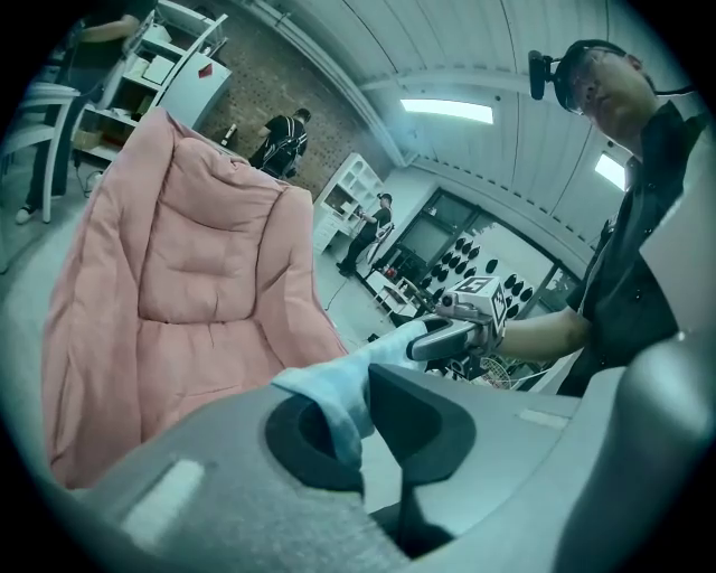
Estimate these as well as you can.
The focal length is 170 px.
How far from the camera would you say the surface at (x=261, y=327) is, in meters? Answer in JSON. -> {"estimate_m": 0.47}
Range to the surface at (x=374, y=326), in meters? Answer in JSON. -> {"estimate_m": 2.04}
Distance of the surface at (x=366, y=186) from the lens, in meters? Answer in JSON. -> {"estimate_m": 3.07}
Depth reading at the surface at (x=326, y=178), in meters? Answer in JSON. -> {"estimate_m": 2.78}
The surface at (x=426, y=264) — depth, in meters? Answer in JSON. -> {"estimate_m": 2.91}
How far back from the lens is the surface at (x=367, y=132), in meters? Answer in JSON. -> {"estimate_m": 2.55}
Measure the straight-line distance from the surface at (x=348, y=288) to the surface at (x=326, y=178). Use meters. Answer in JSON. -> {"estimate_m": 2.04}
